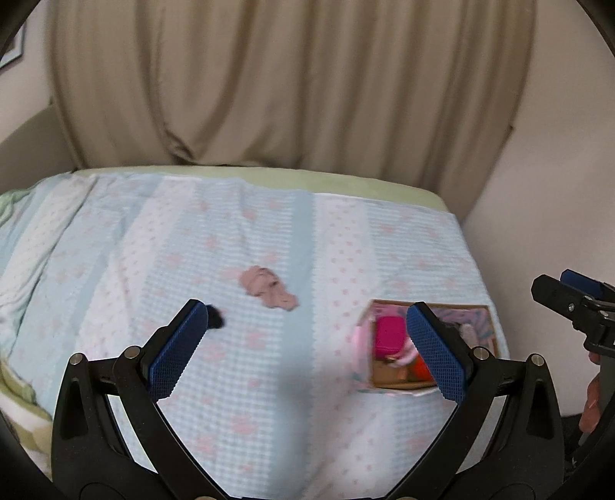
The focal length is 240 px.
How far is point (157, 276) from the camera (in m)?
0.494
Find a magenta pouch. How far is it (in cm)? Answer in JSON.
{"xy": [389, 332], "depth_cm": 40.3}
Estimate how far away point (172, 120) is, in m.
0.639
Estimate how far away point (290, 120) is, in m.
0.676
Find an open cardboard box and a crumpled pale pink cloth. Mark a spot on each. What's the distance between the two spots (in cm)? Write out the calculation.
Open cardboard box: pixel (400, 381), depth ≈ 37.1 cm
Crumpled pale pink cloth: pixel (269, 289), depth ≈ 51.1 cm
Difference in the image plane ≈ 31.1 cm
Depth difference = 51.1 − 37.1 = 14.0 cm
Distance = √(difference in the image plane² + depth difference²) = √(31.1² + 14.0²) = 34.1 cm
